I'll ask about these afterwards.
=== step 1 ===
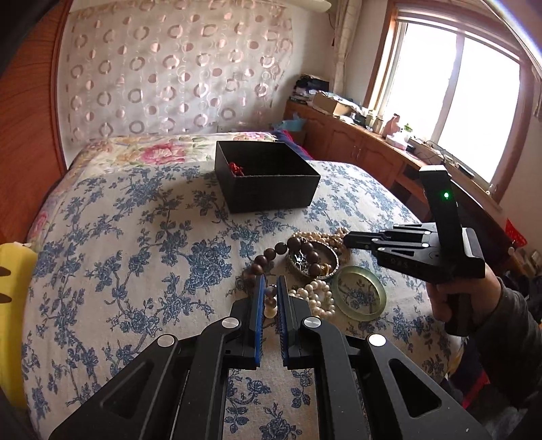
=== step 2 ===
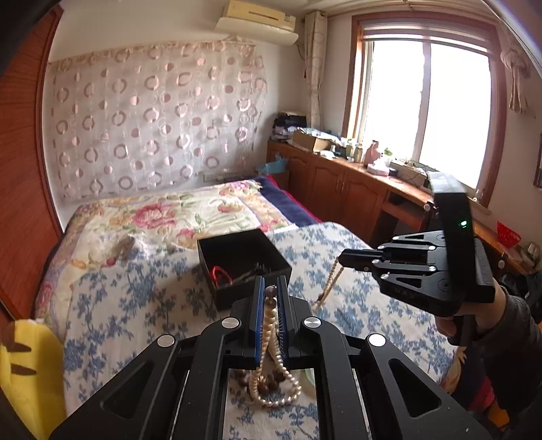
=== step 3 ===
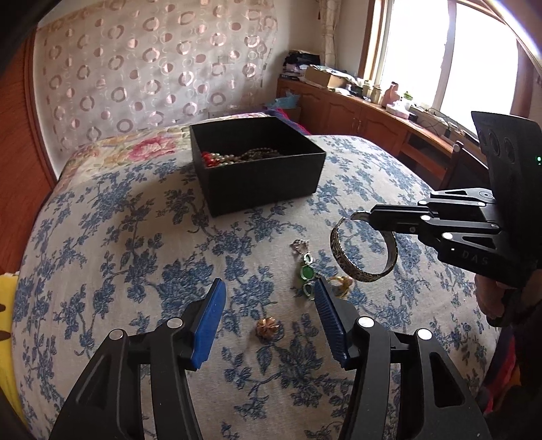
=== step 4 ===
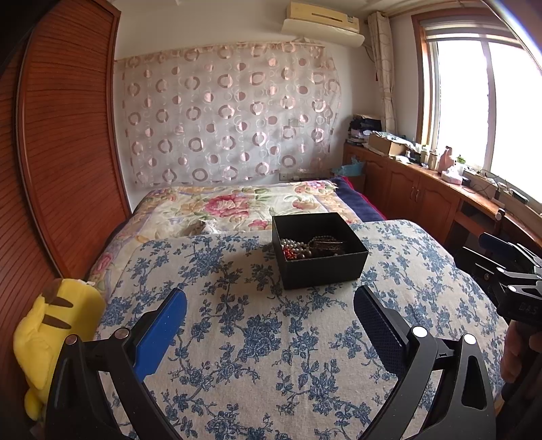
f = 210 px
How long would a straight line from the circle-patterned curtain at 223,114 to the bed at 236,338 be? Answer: approximately 203cm
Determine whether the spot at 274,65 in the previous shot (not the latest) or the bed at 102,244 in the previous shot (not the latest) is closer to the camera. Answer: the bed at 102,244 in the previous shot (not the latest)
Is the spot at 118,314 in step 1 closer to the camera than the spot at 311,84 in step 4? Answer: yes
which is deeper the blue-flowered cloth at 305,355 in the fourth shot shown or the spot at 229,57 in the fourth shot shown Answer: the spot at 229,57 in the fourth shot shown
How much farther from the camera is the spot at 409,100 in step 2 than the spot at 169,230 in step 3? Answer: 105cm
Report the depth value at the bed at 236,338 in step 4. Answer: approximately 23cm
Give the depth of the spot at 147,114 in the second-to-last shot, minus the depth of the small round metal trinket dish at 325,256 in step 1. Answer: 121cm
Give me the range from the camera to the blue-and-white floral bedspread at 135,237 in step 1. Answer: approximately 21cm
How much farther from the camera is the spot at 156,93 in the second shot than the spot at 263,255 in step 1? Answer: 117cm
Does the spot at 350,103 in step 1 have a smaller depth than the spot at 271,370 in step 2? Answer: no
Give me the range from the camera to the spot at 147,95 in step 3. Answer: approximately 132cm
